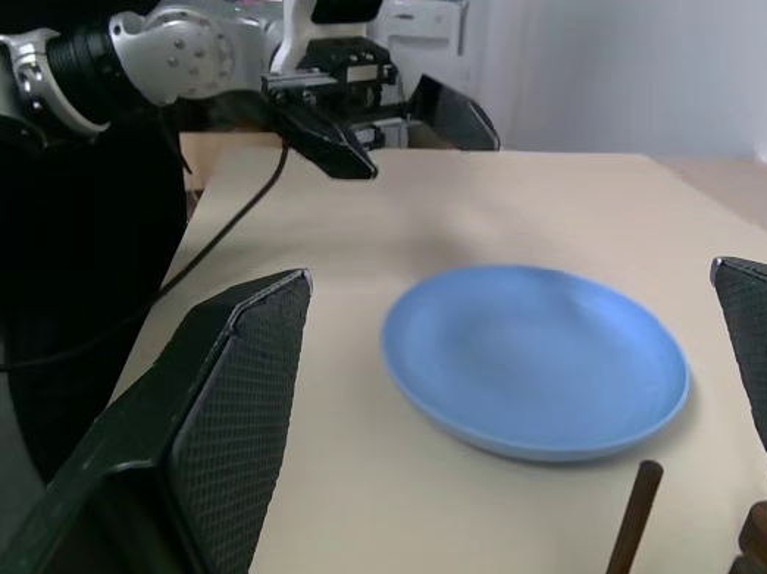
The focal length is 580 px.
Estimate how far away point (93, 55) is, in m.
0.327
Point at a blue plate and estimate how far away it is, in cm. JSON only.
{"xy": [537, 364], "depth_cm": 37.1}
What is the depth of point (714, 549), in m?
0.256
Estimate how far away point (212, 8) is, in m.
0.339
